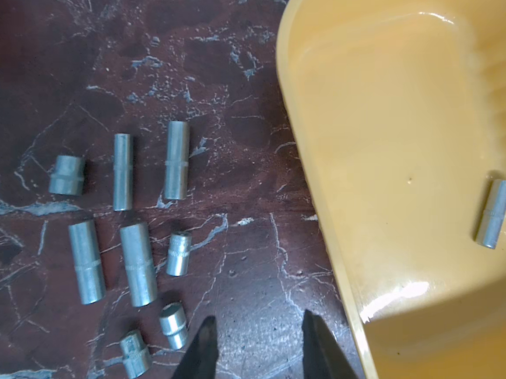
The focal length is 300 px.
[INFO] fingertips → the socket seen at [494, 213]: 19.5cm.
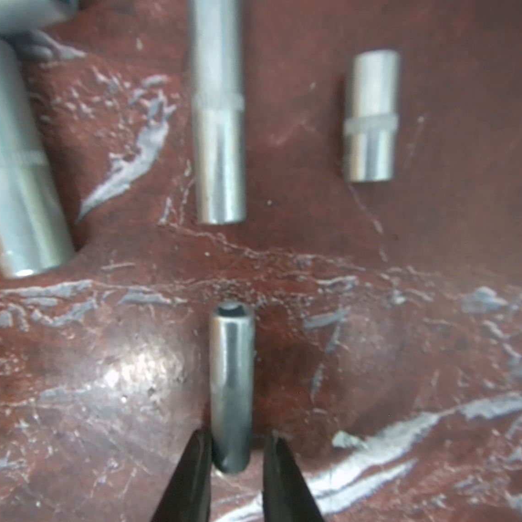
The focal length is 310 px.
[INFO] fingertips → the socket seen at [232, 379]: 2.3cm.
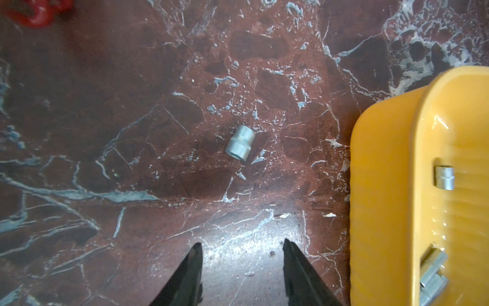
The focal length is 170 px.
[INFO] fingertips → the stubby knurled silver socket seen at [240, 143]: 6.7cm.
